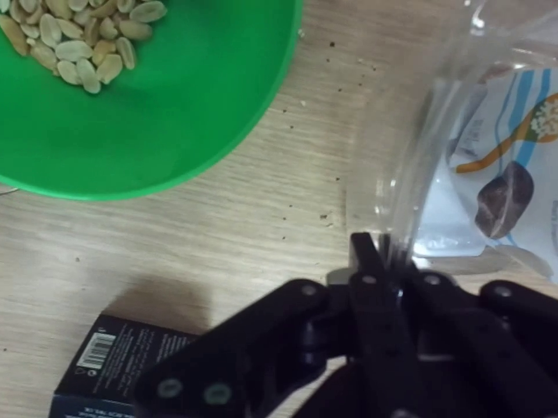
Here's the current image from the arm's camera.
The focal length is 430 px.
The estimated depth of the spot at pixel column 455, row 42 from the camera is 216 mm.
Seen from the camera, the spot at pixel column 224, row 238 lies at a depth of 248 mm.
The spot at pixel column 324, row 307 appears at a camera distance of 118 mm.
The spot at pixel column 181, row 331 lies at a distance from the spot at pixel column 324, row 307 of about 170 mm.
